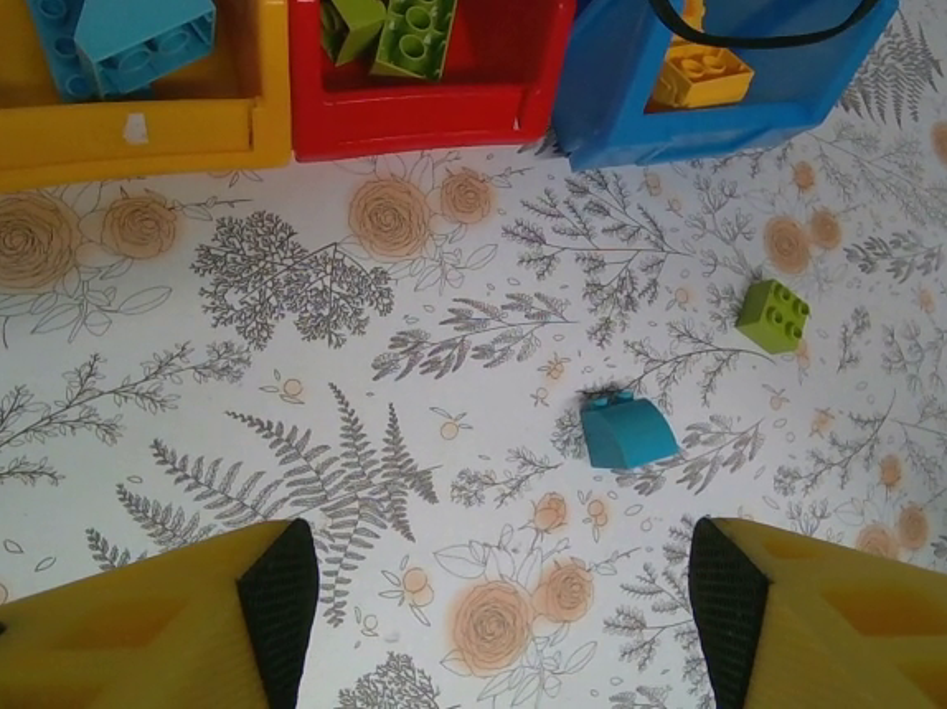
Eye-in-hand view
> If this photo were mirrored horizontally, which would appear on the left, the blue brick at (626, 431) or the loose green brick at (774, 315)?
The loose green brick
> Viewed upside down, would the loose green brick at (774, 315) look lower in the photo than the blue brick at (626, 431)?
Yes
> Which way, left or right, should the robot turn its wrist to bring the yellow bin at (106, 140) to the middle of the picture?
Left
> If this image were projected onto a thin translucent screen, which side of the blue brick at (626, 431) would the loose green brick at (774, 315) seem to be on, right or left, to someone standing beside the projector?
Right
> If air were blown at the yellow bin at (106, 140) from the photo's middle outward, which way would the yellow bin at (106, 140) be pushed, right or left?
Left
